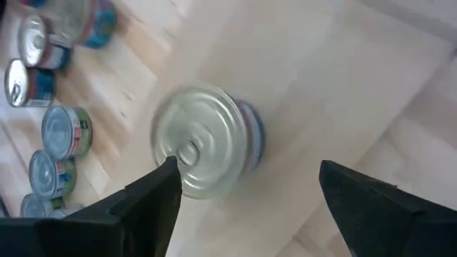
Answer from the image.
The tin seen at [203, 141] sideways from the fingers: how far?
0.029 m left

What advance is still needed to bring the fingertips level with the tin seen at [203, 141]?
Roughly 0.044 m

